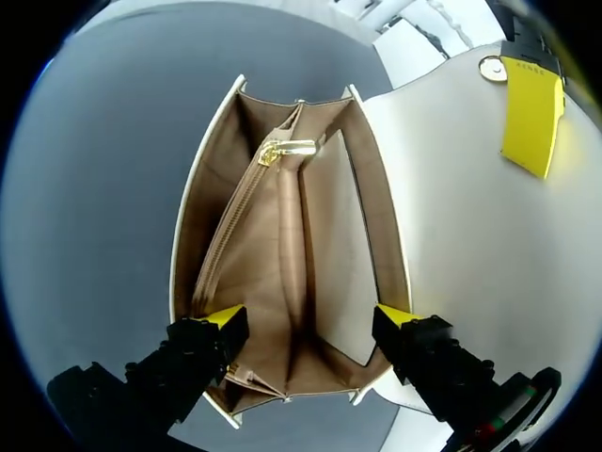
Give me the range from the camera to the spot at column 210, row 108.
0.165 m
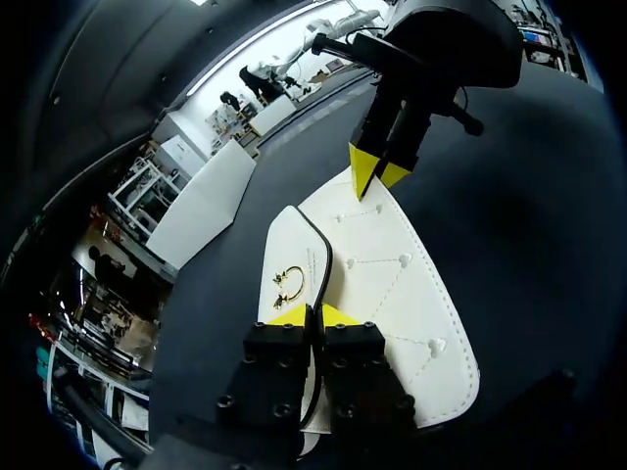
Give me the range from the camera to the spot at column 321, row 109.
0.807 m
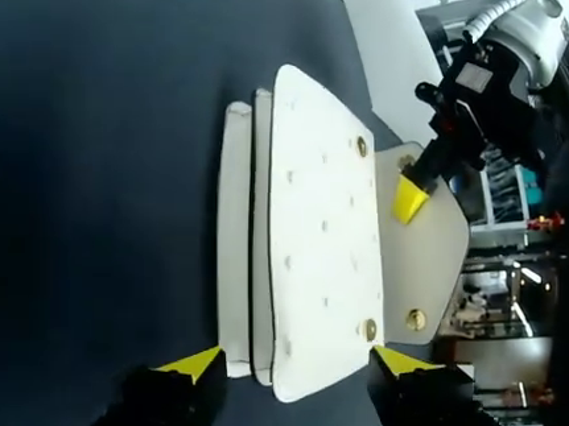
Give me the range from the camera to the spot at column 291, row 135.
0.154 m
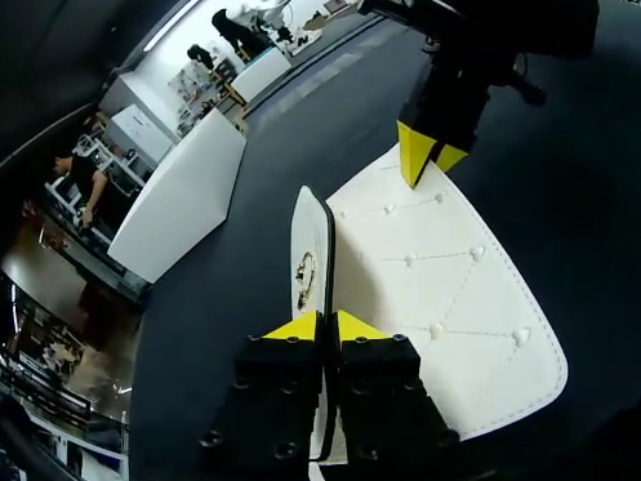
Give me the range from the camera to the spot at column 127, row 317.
2.831 m
